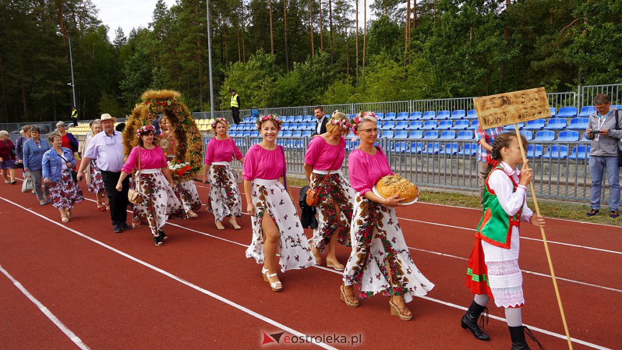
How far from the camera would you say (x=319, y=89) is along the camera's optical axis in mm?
40125

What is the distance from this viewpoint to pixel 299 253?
5.72 m

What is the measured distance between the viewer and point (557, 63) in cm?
2644

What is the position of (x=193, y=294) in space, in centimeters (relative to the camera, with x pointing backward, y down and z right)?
(-538, 147, -145)

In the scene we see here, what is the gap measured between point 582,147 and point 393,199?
7.52m

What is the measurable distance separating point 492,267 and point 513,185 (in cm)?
70

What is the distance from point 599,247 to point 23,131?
46.3 feet

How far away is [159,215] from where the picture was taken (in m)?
7.81

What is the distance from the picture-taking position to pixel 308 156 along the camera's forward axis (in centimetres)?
589

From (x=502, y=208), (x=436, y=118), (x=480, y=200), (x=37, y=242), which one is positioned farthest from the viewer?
(x=436, y=118)

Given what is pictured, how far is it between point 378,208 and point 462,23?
23400 millimetres

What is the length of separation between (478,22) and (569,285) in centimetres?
2272

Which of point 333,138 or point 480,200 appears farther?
point 480,200

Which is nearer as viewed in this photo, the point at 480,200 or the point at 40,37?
the point at 480,200

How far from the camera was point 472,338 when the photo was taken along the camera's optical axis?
404 cm

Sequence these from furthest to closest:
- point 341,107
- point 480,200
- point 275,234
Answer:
point 341,107, point 480,200, point 275,234

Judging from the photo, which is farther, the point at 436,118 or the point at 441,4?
the point at 441,4

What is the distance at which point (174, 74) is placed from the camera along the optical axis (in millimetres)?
50281

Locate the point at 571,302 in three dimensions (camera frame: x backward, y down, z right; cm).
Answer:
(-478, 139, 285)

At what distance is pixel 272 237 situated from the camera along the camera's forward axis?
5414 mm

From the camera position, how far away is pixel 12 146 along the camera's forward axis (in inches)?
630

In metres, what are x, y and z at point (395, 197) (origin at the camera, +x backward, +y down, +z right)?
(-4.07, 0.21, 0.79)

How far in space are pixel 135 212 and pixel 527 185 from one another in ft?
22.1
